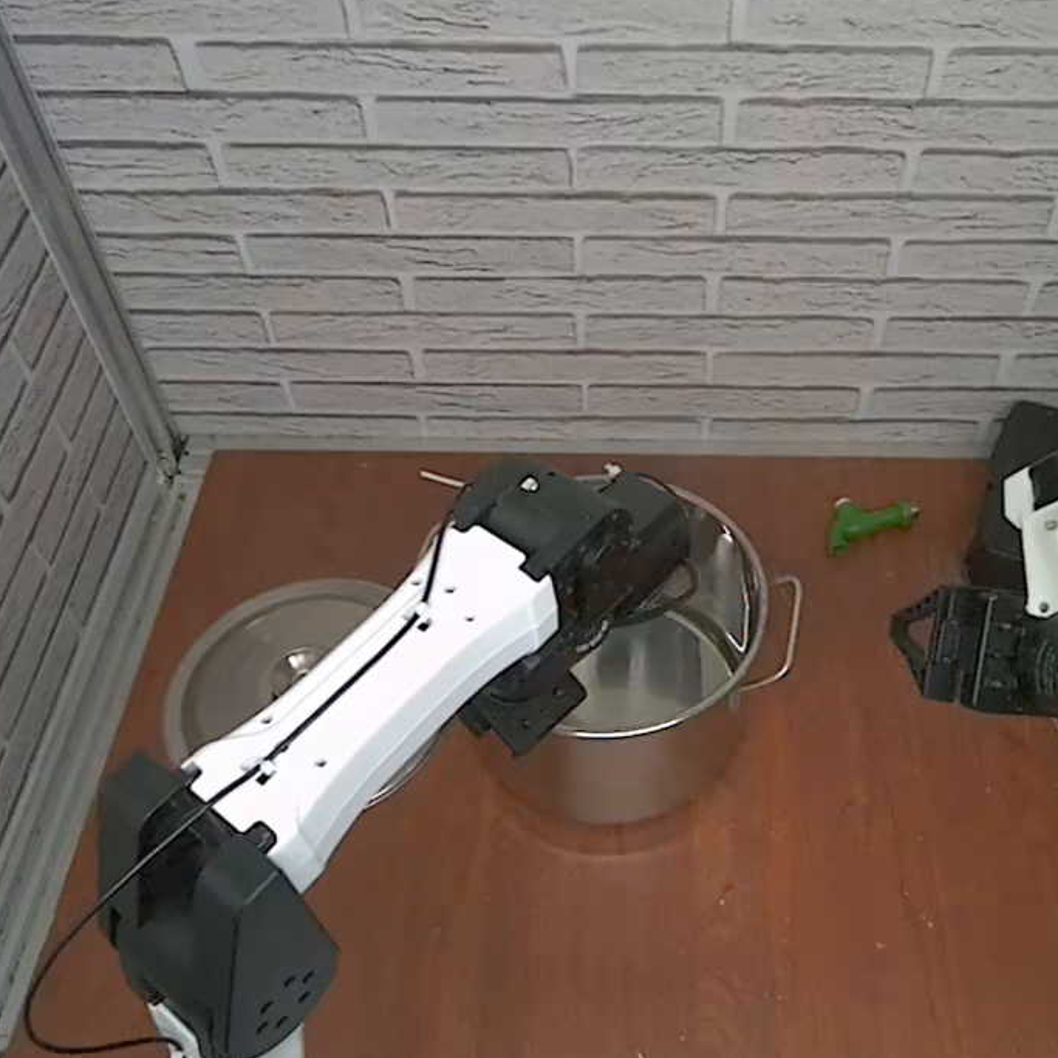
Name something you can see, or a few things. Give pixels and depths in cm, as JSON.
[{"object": "stainless steel pot lid", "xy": [249, 658], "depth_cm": 103.4}, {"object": "green plastic tap", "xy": [849, 522], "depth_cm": 115.5}]
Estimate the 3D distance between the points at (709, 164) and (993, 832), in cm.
63.8
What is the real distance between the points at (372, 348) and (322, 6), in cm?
35.1
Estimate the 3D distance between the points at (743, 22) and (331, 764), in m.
0.709
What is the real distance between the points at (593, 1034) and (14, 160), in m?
0.873
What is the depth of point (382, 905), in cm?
90.1
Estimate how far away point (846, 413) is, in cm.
123.9
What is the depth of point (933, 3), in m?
0.898
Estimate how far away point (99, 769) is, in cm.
99.3
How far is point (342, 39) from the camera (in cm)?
92.2
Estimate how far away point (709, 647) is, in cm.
107.3
